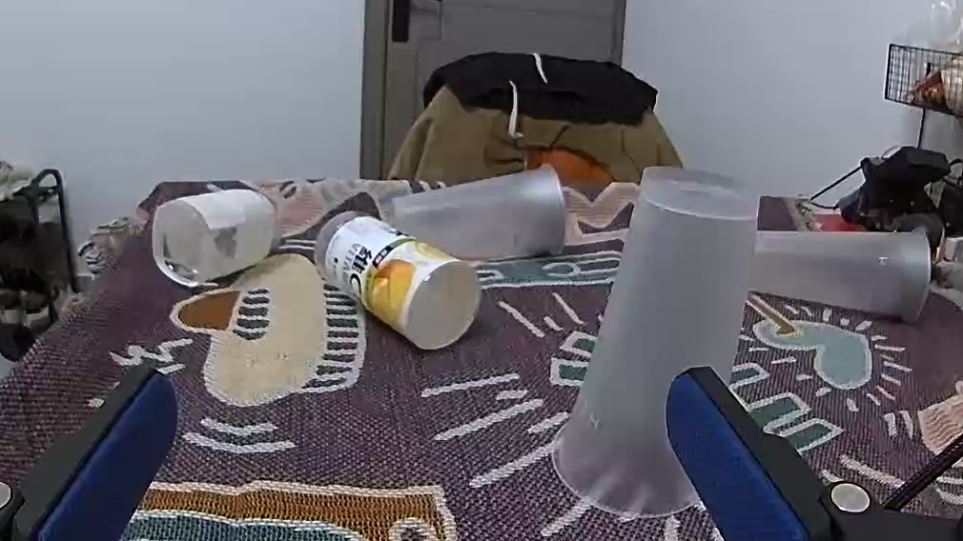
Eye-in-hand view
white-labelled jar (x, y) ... [214, 231]
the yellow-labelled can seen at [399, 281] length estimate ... 0.12 m
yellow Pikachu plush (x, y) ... not visible
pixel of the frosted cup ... [660, 348]
